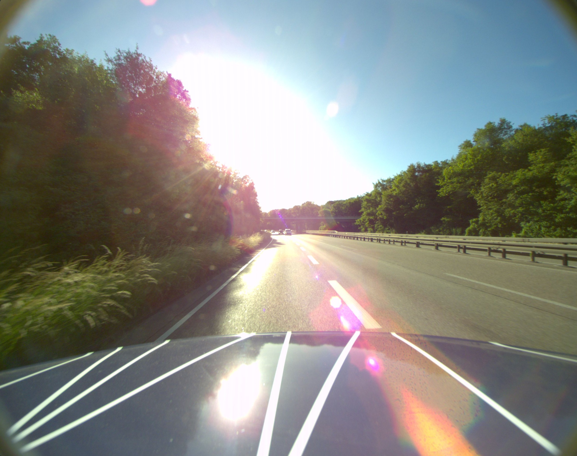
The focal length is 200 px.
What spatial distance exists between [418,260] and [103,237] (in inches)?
506

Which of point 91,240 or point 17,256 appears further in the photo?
point 91,240

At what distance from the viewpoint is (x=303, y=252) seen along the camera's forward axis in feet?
46.5

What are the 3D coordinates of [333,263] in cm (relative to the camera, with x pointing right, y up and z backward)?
(207, -158, -948)

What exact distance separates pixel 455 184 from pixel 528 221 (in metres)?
10.5

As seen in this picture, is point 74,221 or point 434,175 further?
point 434,175

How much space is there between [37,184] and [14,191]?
0.48 metres

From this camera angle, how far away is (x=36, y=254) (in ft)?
17.7

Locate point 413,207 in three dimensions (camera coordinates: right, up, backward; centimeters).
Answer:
(2408, 433, -3933)

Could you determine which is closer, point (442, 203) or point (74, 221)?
point (74, 221)

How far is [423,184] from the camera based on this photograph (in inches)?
1606

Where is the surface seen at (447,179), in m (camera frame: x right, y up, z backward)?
(29.32, 9.45, -37.58)

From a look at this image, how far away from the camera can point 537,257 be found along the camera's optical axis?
9.44 metres

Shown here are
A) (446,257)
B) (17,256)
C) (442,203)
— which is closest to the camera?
(17,256)

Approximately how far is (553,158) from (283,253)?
31.4 meters

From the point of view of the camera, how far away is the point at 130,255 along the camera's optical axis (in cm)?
818

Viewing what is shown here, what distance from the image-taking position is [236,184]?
39.6 metres

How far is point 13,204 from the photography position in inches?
198

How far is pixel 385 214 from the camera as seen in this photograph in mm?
50674

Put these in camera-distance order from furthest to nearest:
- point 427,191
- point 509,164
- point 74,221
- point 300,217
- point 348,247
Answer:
point 300,217 > point 427,191 > point 509,164 > point 348,247 > point 74,221

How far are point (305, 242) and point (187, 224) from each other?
46.2 feet

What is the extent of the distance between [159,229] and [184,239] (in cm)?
187

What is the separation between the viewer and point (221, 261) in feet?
24.0
